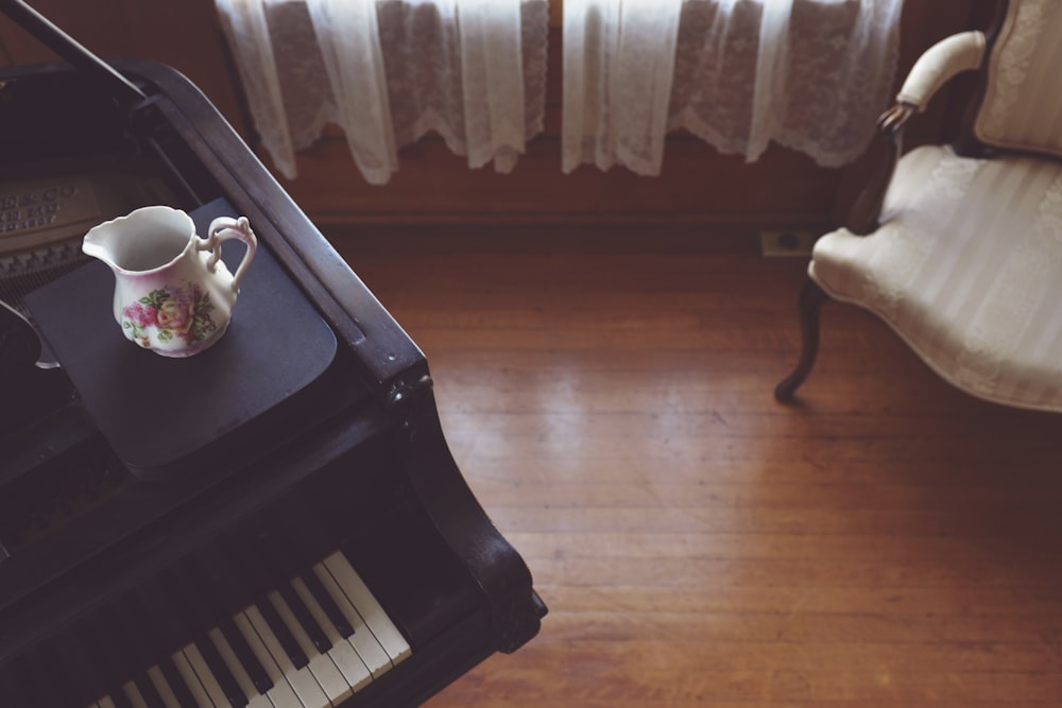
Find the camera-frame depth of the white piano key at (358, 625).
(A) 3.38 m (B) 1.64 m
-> B
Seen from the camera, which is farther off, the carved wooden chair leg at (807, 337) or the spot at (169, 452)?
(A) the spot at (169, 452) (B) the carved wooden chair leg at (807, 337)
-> B
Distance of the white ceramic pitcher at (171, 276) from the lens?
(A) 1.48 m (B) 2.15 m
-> A
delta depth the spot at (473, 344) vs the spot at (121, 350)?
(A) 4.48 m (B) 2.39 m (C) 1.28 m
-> C
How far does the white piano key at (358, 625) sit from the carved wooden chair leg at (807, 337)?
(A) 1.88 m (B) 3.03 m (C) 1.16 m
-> C
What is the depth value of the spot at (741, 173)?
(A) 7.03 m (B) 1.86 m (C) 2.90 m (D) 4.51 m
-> C
